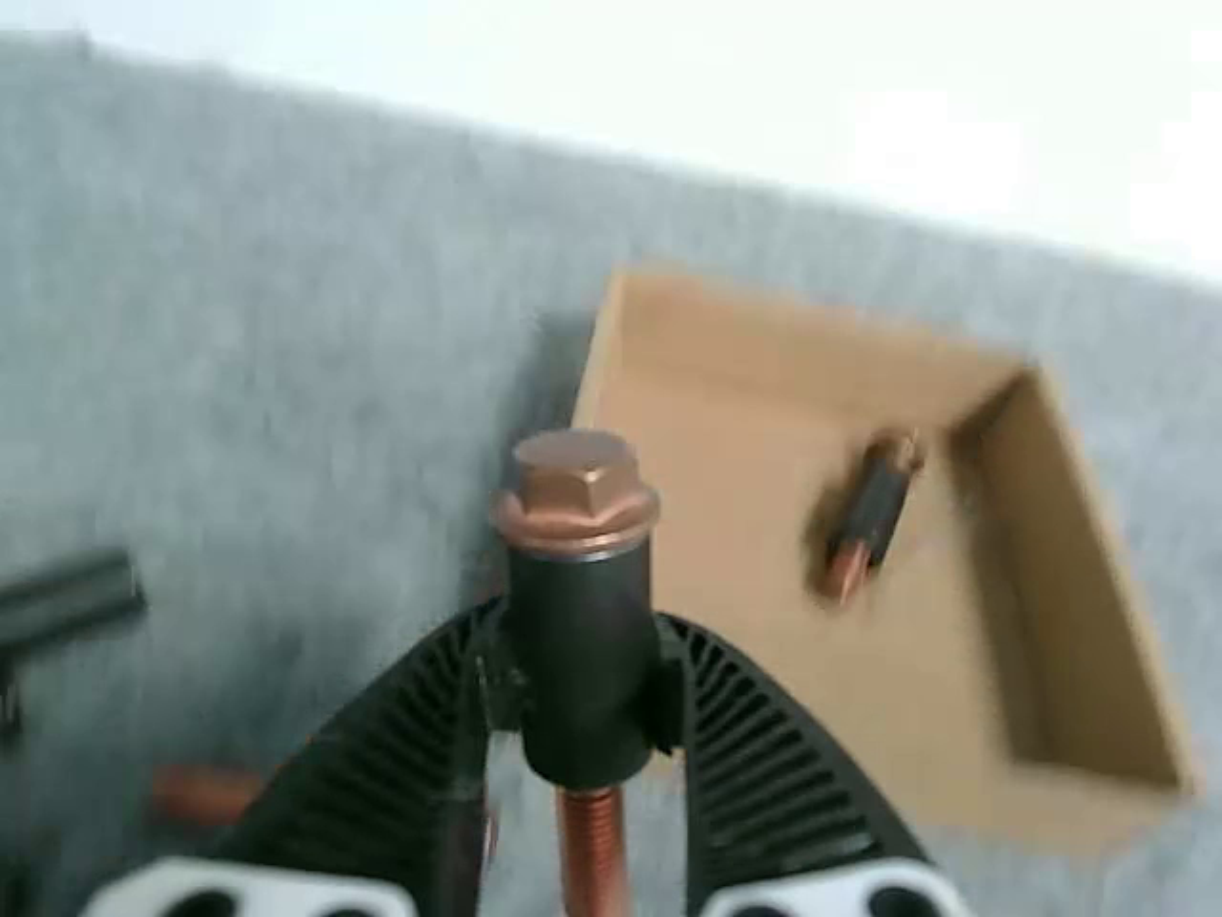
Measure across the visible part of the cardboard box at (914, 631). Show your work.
Physical size ≈ 17.5 cm
Endpoints: (763, 296), (1007, 836)
Size in the image = sqrt((1007 - 763)^2 + (836 - 296)^2) = 593 px
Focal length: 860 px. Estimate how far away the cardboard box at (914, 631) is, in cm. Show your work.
Distance = focal length * physical size / size in the image = 860 * 17.5 / 593 = 25.4 cm
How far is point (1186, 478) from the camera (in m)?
0.337
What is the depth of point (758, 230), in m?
0.413
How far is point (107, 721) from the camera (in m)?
0.194
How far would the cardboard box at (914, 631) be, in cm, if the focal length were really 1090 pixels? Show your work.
Distance = focal length * physical size / size in the image = 1090 * 17.5 / 593 = 32.2 cm
